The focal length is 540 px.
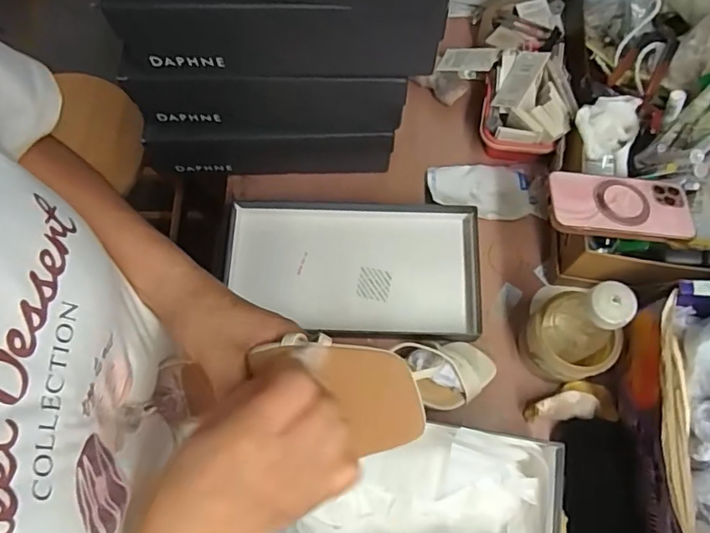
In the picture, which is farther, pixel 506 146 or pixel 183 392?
pixel 506 146

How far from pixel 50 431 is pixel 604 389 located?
1.811 ft

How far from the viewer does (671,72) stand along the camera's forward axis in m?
0.63

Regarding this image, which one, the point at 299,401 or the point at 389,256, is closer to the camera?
the point at 299,401

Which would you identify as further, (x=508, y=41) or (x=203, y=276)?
(x=508, y=41)

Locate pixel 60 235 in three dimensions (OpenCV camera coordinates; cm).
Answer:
(-14.9, -1.5, 27.3)

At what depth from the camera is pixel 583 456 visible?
567mm

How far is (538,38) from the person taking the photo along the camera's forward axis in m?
0.72

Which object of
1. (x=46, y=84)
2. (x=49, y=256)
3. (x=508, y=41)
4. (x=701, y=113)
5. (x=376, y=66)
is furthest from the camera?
(x=508, y=41)

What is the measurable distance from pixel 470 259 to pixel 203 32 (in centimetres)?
39.0

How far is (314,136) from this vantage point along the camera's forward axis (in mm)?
640

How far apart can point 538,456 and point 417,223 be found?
30.7 cm

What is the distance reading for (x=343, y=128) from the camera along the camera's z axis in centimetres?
62.9

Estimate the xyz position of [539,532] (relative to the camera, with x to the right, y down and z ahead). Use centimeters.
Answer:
(18.0, 25.9, 52.8)

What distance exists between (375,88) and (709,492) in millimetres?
477

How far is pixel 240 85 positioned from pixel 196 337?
318 mm

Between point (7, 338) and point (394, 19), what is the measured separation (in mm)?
382

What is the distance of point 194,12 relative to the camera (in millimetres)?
477

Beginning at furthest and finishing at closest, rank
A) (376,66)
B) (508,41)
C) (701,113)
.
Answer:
(508,41) → (701,113) → (376,66)

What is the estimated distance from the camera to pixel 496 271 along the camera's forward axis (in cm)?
66.8

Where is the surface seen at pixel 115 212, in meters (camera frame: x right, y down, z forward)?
(-0.169, -0.038, 0.381)

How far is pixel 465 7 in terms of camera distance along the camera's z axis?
2.635 ft

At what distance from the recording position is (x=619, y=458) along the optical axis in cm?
55.7
